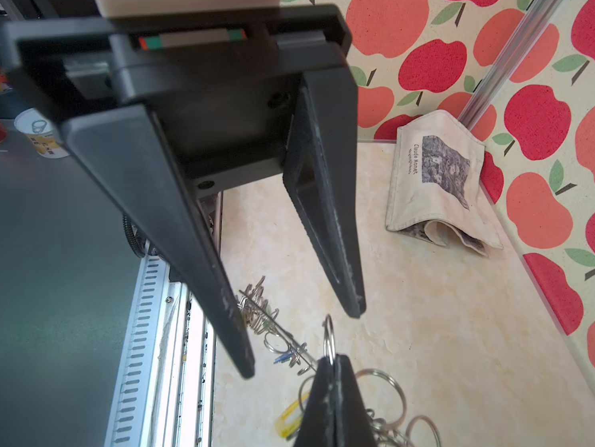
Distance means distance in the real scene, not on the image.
| the point at column 566, row 159 / the point at column 198, row 294 distance | 78.0 cm |
| the point at column 523, row 19 camera range | 56.1 cm |
| farther from viewpoint the point at column 566, row 159 vs the point at column 198, row 294 | the point at column 566, row 159 |
| the point at column 352, row 180 to the point at column 136, row 15 straight line | 7.8 cm |
| the point at column 444, row 436 distance to camera | 42.1 cm |
| 3D dist the point at column 523, row 19 to the point at column 215, row 25 | 83.9 cm |
| distance camera to the point at column 352, row 180 | 9.1 cm |
| the point at column 215, row 25 depth estimate | 8.6 cm |
